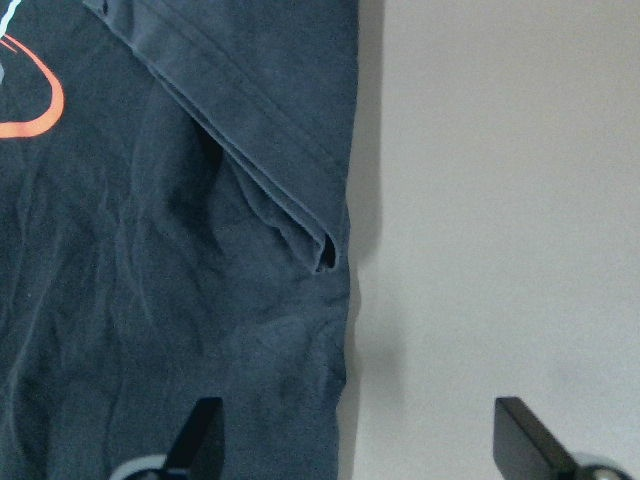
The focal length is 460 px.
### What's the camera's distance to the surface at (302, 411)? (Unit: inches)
7.5 inches.

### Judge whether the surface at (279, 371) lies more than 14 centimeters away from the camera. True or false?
True.

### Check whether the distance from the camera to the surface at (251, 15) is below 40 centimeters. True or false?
True.

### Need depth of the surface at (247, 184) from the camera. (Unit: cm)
20.0 centimeters.

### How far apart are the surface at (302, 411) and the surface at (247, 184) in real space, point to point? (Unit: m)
0.098 meters.

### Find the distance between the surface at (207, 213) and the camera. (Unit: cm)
20.6 centimeters.

